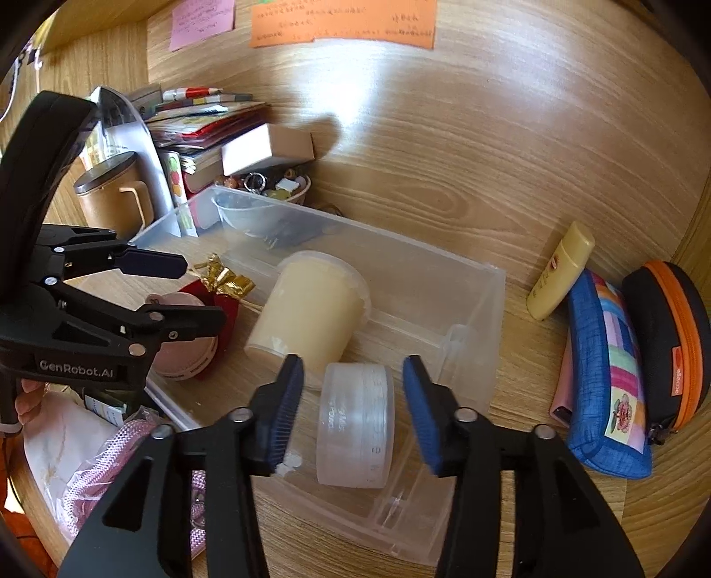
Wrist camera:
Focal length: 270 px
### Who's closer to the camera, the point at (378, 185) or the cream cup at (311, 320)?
Out of the point at (378, 185) and the cream cup at (311, 320), closest to the camera is the cream cup at (311, 320).

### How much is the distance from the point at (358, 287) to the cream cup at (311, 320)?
Going straight from the point at (358, 287) to the cream cup at (311, 320) covers 3.4 centimetres.

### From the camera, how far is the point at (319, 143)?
The estimated depth of the point at (319, 143) from the camera is 27.2 centimetres.

